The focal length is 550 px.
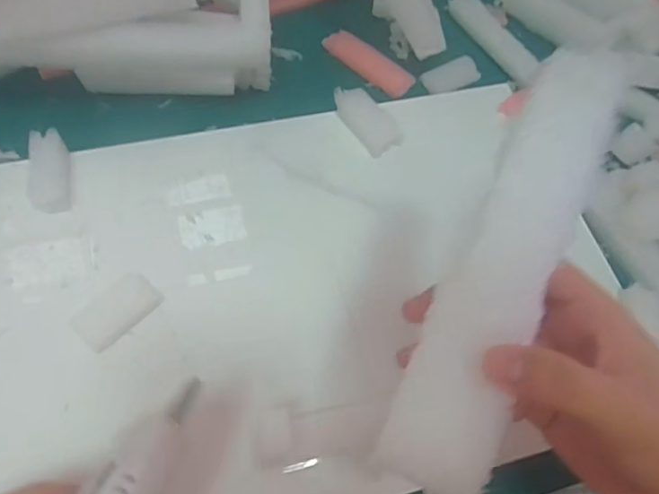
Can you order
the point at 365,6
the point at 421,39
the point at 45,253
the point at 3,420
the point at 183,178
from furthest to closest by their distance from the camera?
1. the point at 365,6
2. the point at 421,39
3. the point at 183,178
4. the point at 45,253
5. the point at 3,420

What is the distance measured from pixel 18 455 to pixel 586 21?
0.576 meters

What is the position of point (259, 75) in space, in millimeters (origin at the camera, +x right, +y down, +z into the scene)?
(-62, -149, 470)

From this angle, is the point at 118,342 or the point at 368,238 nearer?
the point at 118,342

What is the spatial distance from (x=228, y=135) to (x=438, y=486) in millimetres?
318

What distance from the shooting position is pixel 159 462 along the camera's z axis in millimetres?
226

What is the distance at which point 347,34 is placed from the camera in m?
0.513

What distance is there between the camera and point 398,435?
23.1 centimetres

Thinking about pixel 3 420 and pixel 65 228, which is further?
pixel 65 228

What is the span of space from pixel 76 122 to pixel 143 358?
209 millimetres

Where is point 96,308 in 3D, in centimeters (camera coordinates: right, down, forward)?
(-15.7, 4.2, 36.0)

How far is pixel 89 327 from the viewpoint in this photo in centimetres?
35.5

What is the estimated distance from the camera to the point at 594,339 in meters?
0.233

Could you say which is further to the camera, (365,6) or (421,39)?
(365,6)

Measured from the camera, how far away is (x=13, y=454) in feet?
1.039

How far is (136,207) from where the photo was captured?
15.92 inches

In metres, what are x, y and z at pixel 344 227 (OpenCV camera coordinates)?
(0.011, -0.015, 0.411)

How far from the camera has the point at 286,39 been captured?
20.04 inches

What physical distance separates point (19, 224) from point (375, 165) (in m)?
0.274

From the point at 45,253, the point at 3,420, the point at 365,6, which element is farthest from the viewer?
the point at 365,6

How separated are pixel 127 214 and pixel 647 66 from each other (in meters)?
0.480

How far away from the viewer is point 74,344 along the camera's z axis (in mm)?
349

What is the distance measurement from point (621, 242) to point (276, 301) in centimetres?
27.0
